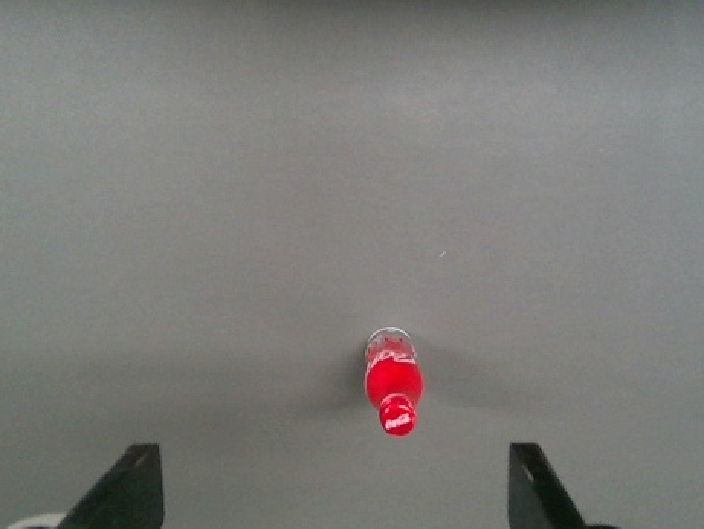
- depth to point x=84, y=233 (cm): 63.7
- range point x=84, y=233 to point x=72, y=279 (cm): 5.1
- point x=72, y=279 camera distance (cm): 64.6
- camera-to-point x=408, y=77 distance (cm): 60.2
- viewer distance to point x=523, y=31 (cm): 59.1
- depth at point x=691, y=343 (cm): 64.1
